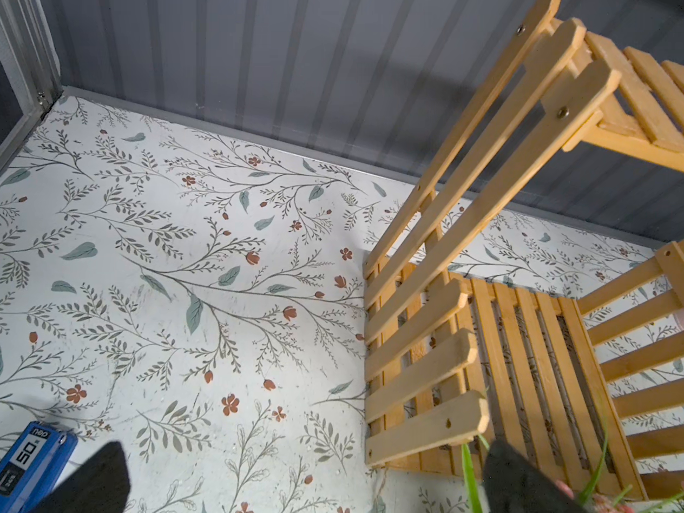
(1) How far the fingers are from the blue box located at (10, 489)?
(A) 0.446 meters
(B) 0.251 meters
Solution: (B)
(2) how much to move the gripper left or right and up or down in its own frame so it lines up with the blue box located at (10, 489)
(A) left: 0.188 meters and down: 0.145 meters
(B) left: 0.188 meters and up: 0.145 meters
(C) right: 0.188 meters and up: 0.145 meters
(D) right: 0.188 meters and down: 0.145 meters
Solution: (A)
